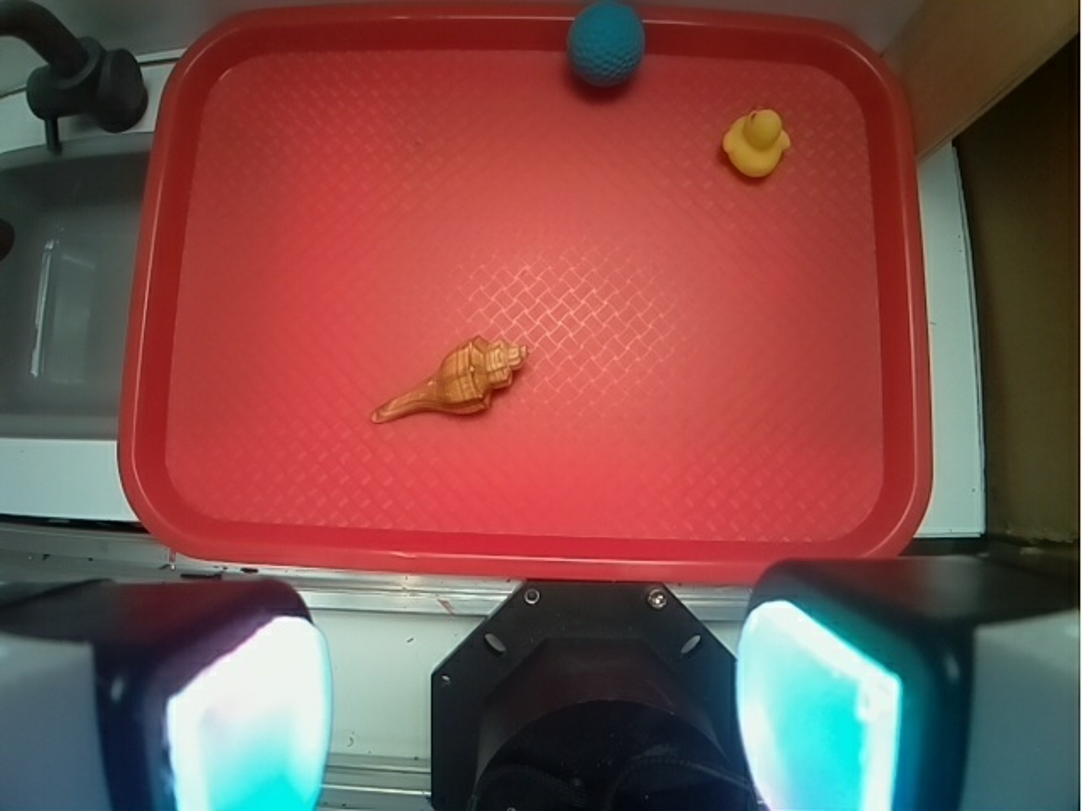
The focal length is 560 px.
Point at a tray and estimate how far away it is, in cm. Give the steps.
Position in the image: (154, 338)
Opposite edges: (135, 279), (925, 304)
Size in pixels = √((925 - 135)² + (304 - 279)²) = 790 px
Actual size ≈ 42.9 cm
Depth = focal length × actual size / size in pixels = 560 × 42.9 / 790 = 30.4 cm
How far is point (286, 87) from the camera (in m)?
0.32
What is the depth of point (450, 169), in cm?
30.9
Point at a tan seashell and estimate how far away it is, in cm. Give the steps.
Position in the image: (453, 382)
Opposite edges: (438, 370), (471, 412)
Size in pixels = √((471 - 438)² + (412 - 370)²) = 53 px
Actual size ≈ 2.7 cm
Depth = focal length × actual size / size in pixels = 560 × 2.7 / 53 = 28.5 cm
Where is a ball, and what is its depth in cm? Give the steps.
Position in the image: (604, 46)
Opposite edges: (567, 44), (644, 44)
Size in pixels = 644 - 567 = 77 px
Actual size ≈ 4.2 cm
Depth = focal length × actual size / size in pixels = 560 × 4.2 / 77 = 30.5 cm
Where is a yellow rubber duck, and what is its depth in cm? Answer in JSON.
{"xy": [756, 146], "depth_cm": 29.4}
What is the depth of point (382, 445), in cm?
29.7
